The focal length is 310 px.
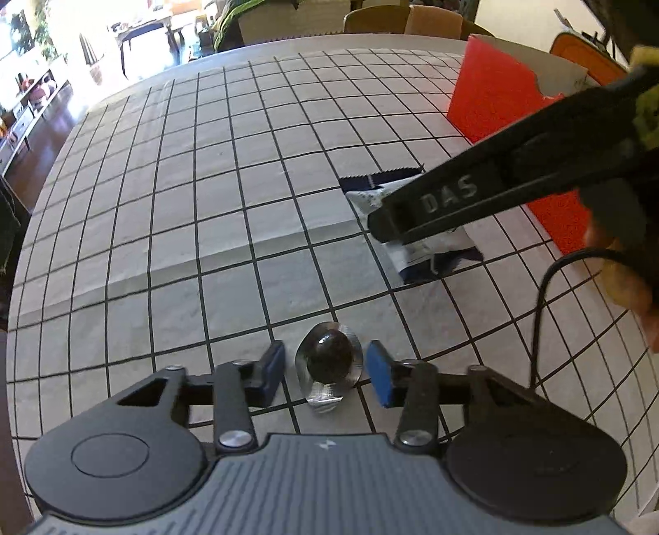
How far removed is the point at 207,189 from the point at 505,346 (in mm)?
246

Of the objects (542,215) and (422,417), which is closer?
(422,417)

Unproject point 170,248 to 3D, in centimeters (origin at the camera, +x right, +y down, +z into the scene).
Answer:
(-11.2, -1.9, 20.0)

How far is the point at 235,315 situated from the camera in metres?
0.18

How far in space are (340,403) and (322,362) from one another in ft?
0.08

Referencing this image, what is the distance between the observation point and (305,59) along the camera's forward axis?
36.0 centimetres

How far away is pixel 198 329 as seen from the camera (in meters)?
0.17

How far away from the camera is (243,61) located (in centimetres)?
36.3

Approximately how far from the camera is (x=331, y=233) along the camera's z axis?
0.21m

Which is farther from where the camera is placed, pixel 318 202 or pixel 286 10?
pixel 286 10

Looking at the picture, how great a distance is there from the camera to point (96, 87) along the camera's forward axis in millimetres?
2078

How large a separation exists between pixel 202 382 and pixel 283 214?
0.499 feet

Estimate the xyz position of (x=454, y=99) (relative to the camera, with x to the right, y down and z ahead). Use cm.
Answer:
(13.4, -18.4, 26.6)

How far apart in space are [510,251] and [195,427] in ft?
0.80

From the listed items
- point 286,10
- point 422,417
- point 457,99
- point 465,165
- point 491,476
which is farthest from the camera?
point 286,10

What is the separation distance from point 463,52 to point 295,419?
64.6 centimetres

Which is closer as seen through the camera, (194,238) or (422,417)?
(422,417)

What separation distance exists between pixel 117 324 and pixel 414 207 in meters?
0.19

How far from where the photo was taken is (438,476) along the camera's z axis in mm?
47

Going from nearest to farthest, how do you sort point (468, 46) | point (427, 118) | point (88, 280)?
point (88, 280)
point (468, 46)
point (427, 118)

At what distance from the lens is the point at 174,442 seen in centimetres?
5.4

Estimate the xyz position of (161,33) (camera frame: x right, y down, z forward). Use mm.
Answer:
(-1775, -2592, 2175)

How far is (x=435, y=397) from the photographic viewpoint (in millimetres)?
76
